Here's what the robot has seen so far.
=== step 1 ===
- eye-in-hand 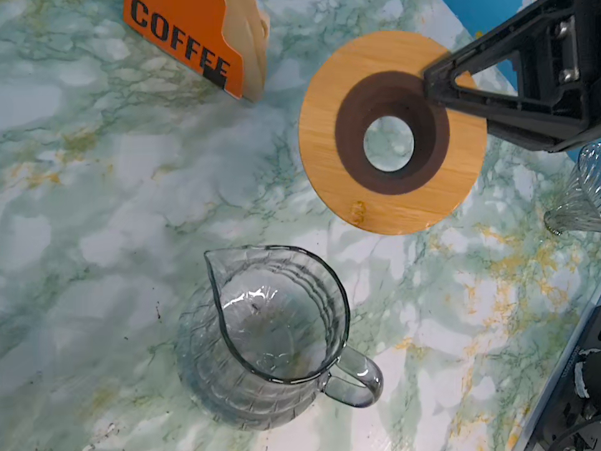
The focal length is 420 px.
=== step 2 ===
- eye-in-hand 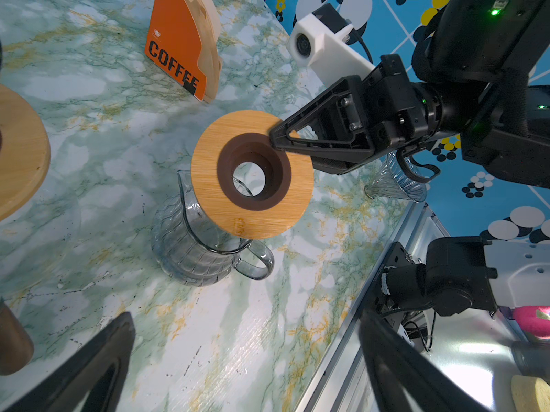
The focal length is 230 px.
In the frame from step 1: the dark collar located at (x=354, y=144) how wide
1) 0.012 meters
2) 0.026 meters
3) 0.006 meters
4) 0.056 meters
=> 4
